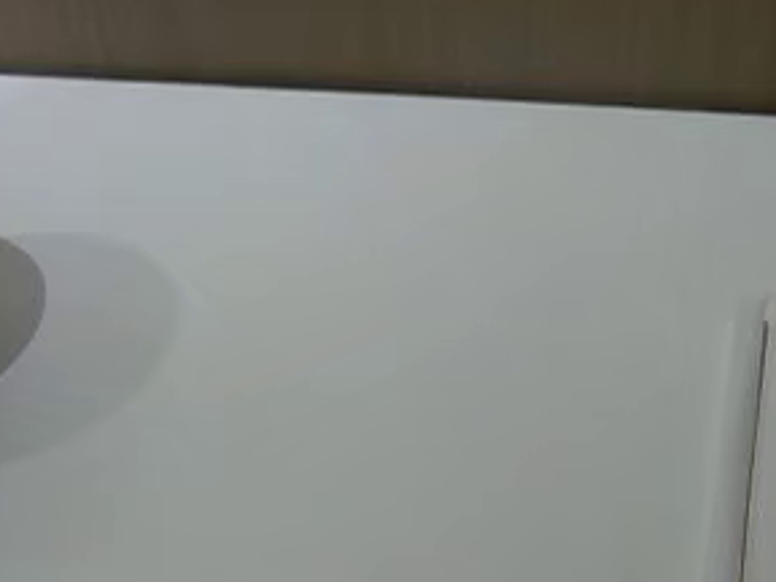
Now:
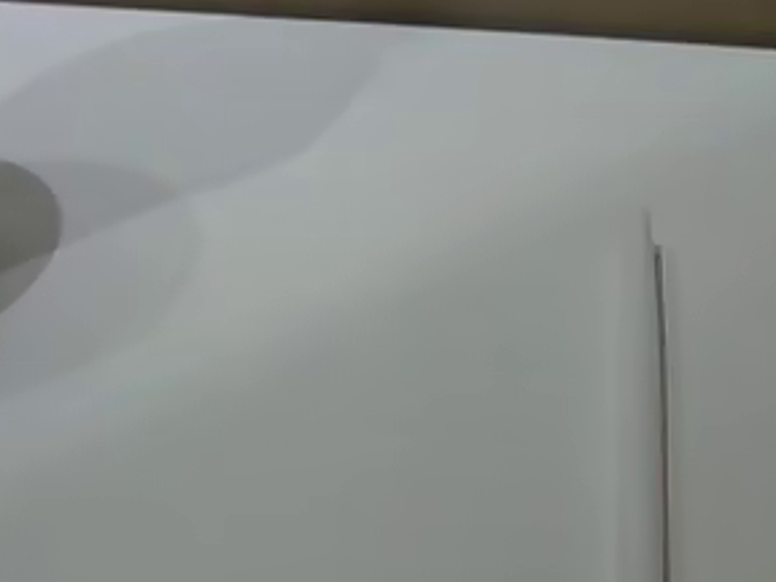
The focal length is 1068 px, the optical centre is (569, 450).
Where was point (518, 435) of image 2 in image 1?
[481, 497]
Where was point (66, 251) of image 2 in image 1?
[51, 324]
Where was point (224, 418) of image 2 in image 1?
[203, 486]
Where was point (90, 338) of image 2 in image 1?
[75, 409]
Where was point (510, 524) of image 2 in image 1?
out of view
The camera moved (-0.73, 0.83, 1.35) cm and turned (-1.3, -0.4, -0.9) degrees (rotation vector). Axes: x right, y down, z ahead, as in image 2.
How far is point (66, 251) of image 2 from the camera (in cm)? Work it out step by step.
Same point in image 1: (51, 324)
Lens distortion: small
Corrected for the turn = (51, 324) rotated by (1.3, 0.4, 0.9) degrees = (61, 292)
Parallax in y = 292 - 251 = 41 px
Pixels from centre = 292 - 450 = -158 px
Depth = (focal length * move down - pixels from centre * move ahead) / parallax = (1068 * 0.83 - (-158) * 1.35) / 41 = (886.44 - (-213.3)) / 41 = 1099.74 / 41 = 26.8 cm
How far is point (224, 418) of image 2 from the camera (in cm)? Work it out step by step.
Same point in image 1: (203, 486)
Lens distortion: small
Corrected for the turn = (203, 486) rotated by (1.3, 0.4, 0.9) degrees = (211, 456)
Parallax in y = 456 - 418 = 38 px
Pixels from centre = 456 - 450 = 6 px
Depth = (focal length * move down - pixels from centre * move ahead) / parallax = (1068 * 0.83 - 6 * 1.35) / 38 = (886.44 - 8.1) / 38 = 878.34 / 38 = 23.1 cm
